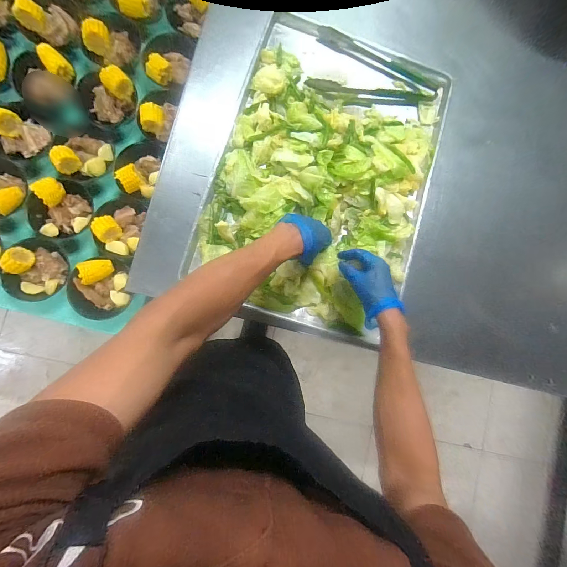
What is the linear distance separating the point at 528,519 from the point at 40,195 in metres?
2.446

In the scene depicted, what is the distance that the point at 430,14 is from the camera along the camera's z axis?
0.695 m

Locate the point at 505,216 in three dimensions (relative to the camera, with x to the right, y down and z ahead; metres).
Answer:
(0.513, -0.156, 0.663)

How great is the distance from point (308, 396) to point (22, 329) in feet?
4.496

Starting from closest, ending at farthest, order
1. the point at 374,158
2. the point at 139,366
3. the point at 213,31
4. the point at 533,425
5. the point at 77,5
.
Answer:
the point at 139,366, the point at 374,158, the point at 213,31, the point at 77,5, the point at 533,425

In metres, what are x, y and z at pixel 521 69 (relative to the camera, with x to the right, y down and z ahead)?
(0.548, -0.493, 0.661)

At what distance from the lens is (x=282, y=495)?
0.209m

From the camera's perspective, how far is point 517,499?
1513 mm

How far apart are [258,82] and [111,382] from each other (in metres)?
0.632

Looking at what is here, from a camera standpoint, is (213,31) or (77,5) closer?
(213,31)

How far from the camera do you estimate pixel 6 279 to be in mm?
619

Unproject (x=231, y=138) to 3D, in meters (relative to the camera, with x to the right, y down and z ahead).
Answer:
(-0.108, -0.302, 0.599)

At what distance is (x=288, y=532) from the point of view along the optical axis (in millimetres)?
175

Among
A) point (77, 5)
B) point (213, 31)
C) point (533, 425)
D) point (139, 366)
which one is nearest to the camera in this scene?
point (139, 366)

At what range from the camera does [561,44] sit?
0.684 meters

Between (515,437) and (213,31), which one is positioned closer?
(213,31)

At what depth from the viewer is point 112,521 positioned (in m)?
0.153

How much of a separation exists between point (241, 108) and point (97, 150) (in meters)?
0.360

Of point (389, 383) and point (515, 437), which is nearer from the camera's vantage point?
point (389, 383)

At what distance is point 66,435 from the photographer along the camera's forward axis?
0.585 feet

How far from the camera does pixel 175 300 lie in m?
0.306

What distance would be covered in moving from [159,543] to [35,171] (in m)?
0.845

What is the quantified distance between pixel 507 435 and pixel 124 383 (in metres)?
1.985
